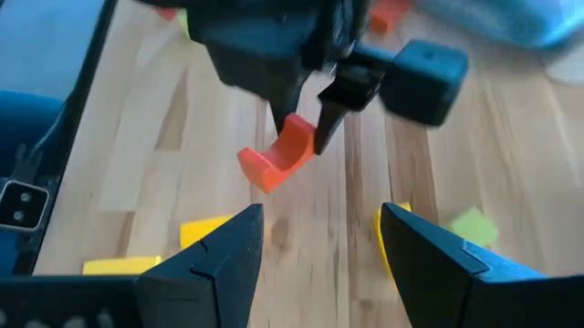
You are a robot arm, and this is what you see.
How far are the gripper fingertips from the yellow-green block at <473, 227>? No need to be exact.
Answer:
About 8 inches straight-line.
